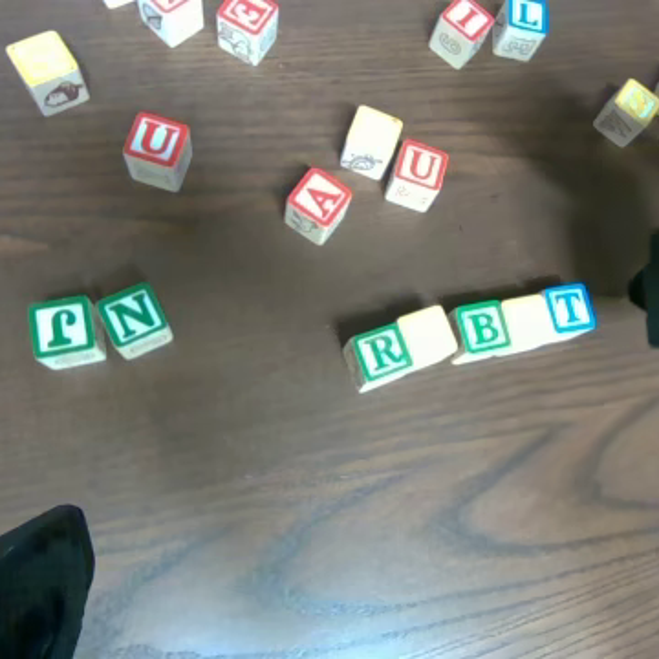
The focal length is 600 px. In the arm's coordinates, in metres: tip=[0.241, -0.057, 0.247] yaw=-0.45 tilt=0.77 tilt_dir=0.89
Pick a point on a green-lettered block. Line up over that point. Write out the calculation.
Green-lettered block: at (140, 332)
Spot straight below the gripper: (272, 516)
Offset right in the image: about -0.077 m
Offset up in the image: about 0.093 m
Image right, in the arm's axes = (cos(yaw), sin(yaw)) = (cos(-0.45), sin(-0.45)) = (0.900, -0.435)
Image up, in the arm's axes = (-sin(yaw), cos(yaw)) = (0.435, 0.900)
Move = offset right * image right + offset up * image up = -0.077 * (0.900, -0.435) + 0.093 * (0.435, 0.900) = (-0.029, 0.117) m
Target = tip + move = (0.241, -0.057) + (-0.029, 0.117) = (0.212, 0.060) m
Length of the move = sqrt((-0.029)^2 + 0.117^2) = 0.121 m
Lined up before the move (within 0.02 m)? 0.121 >= 0.02, so no
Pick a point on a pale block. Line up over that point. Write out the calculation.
Pale block: at (376, 129)
Spot straight below the gripper: (272, 516)
Offset right in the image: about 0.050 m
Offset up in the image: about 0.234 m
Image right, in the arm's axes = (cos(yaw), sin(yaw)) = (cos(-0.45), sin(-0.45)) = (0.900, -0.435)
Image up, in the arm's axes = (-sin(yaw), cos(yaw)) = (0.435, 0.900)
Move = offset right * image right + offset up * image up = 0.050 * (0.900, -0.435) + 0.234 * (0.435, 0.900) = (0.147, 0.189) m
Target = tip + move = (0.241, -0.057) + (0.147, 0.189) = (0.388, 0.132) m
Length of the move = sqrt(0.147^2 + 0.189^2) = 0.239 m
Lined up before the move (within 0.02 m)? 0.239 >= 0.02, so no
